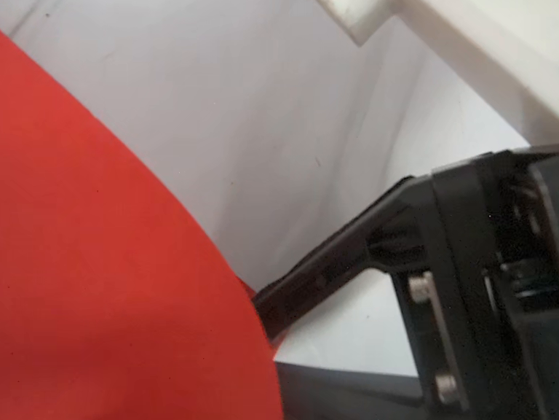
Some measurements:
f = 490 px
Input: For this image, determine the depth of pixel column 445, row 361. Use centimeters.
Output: 11.1 cm
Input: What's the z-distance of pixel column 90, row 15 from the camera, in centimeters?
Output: 13.3 cm
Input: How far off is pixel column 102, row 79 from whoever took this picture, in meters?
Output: 0.134 m
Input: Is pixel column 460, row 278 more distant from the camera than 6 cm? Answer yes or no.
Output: yes
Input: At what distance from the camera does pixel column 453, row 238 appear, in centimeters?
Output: 10.0 cm
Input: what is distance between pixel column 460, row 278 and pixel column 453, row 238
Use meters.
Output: 0.008 m
